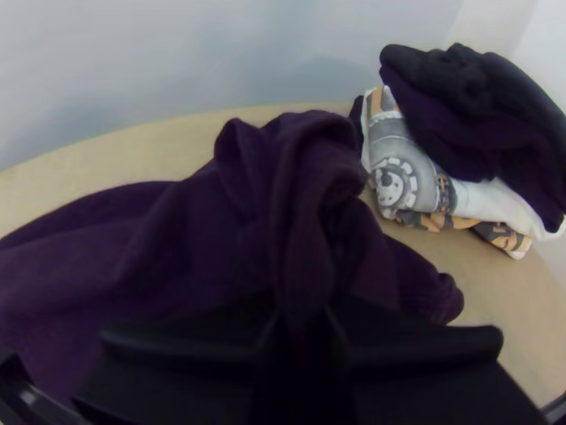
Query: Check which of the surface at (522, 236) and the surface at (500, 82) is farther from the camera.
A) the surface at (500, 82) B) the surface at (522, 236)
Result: B
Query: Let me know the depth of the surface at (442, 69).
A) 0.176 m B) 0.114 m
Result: A
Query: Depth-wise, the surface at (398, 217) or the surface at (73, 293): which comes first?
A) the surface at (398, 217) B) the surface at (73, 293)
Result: B
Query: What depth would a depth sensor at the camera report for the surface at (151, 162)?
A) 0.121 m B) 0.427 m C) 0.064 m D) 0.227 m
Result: D
